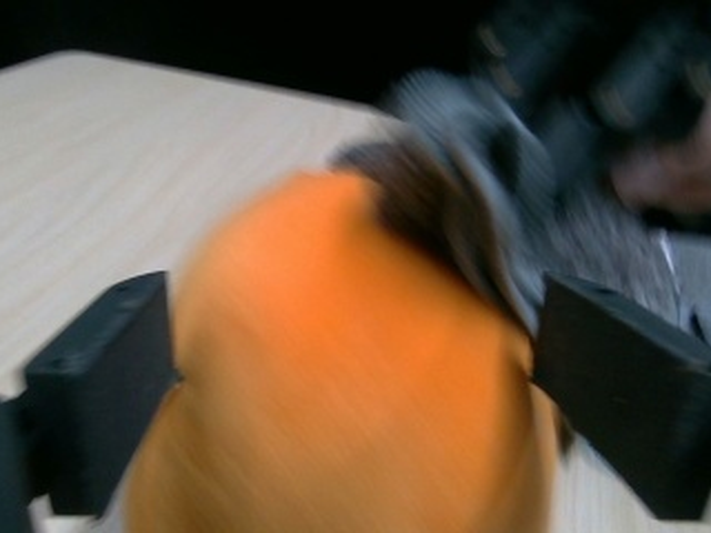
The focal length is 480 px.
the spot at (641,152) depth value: 0.152 m
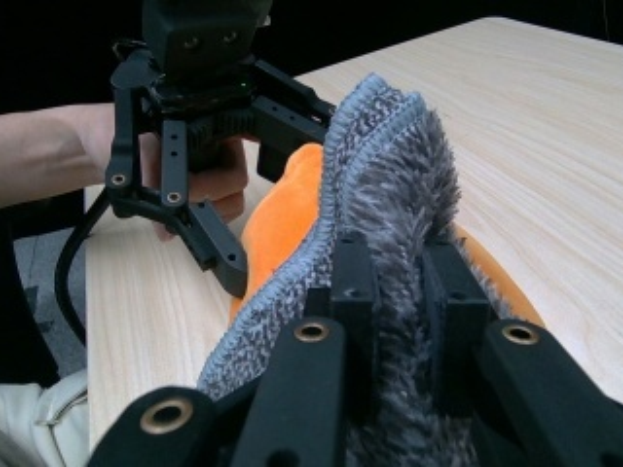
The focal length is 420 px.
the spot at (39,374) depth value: 0.471 m
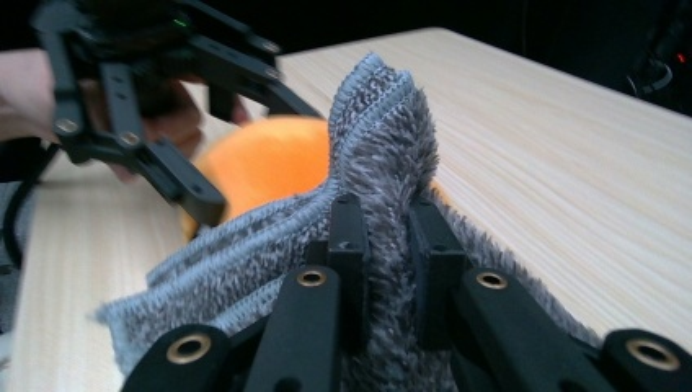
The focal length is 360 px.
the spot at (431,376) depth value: 0.081 m
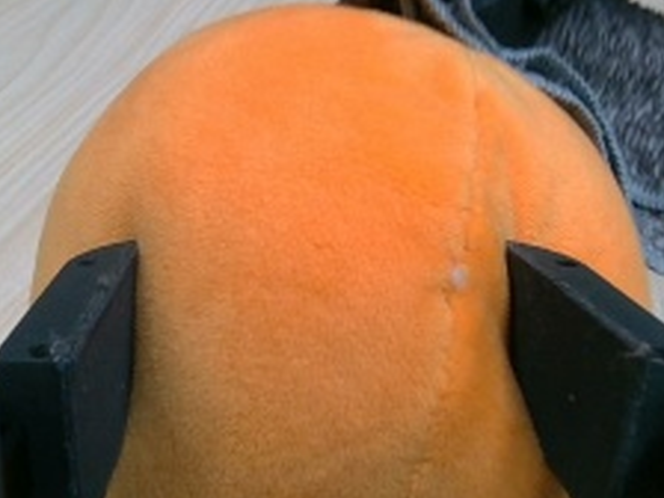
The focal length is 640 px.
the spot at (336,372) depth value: 0.082 m
